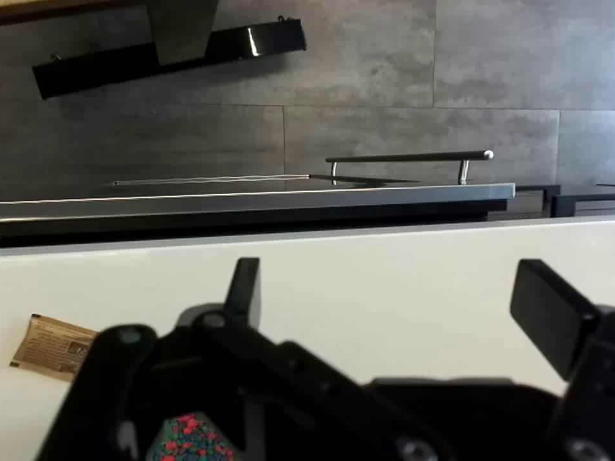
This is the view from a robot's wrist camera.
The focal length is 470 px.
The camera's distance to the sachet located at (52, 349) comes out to 39.4 cm.
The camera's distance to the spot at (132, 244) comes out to 43.1 cm.
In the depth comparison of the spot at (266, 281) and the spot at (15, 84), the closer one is the spot at (266, 281).
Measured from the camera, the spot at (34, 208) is 44.9 cm away.
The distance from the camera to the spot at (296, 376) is 8.8 cm.
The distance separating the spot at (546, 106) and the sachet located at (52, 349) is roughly 157.6 cm.
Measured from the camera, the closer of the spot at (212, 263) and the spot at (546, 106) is the spot at (212, 263).
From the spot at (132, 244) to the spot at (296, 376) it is 37.9 cm.
